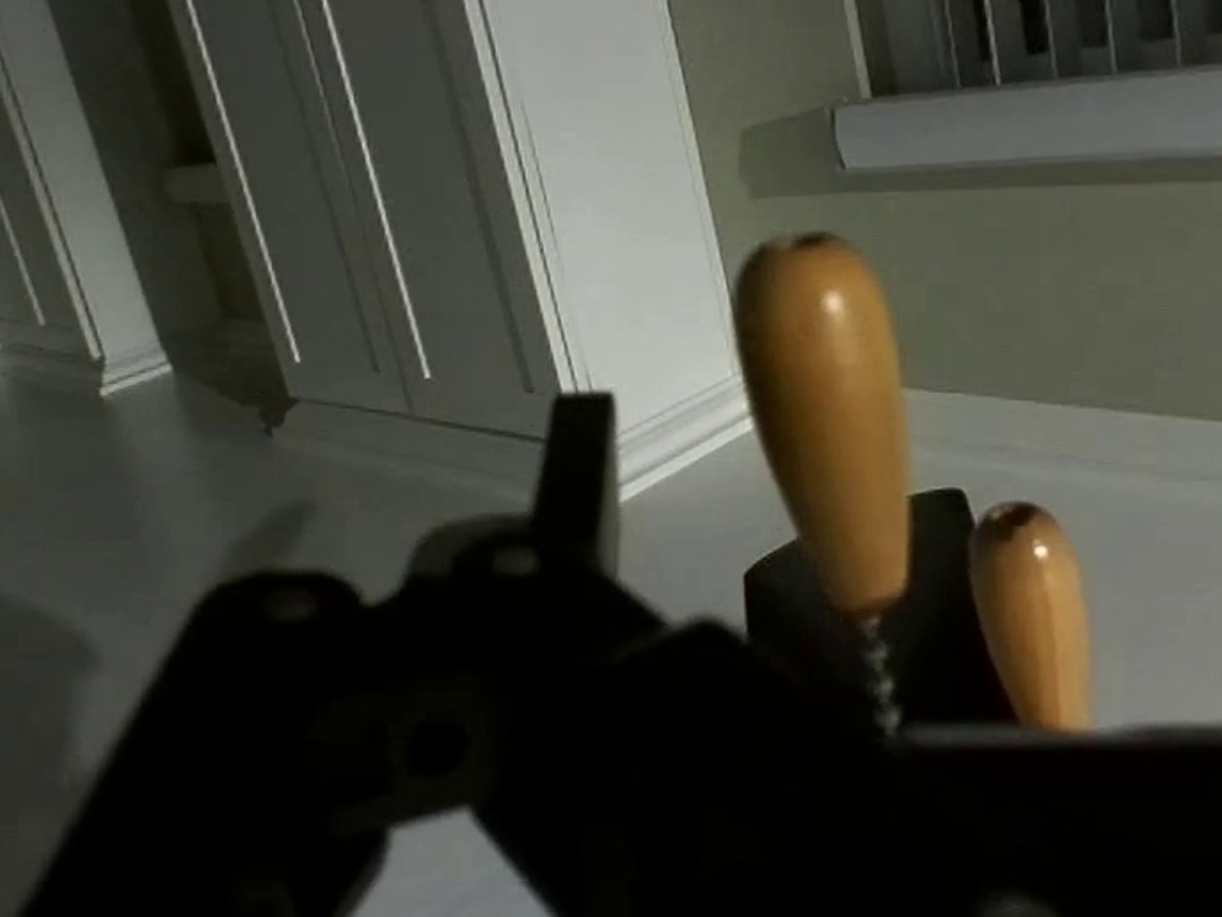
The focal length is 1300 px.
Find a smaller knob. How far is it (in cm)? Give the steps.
Pixel: (1034, 622)
Edges: (980, 625), (1086, 611)
Size in the image = √((1086 − 980)² + (625 − 611)²) = 107 px
True size ≈ 1.5 cm
Depth = focal length × true size ÷ size in the image = 1300 × 1.5 ÷ 107 = 18.2 cm
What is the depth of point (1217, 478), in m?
1.512
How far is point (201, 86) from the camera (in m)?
2.309
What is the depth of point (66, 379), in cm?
342.4
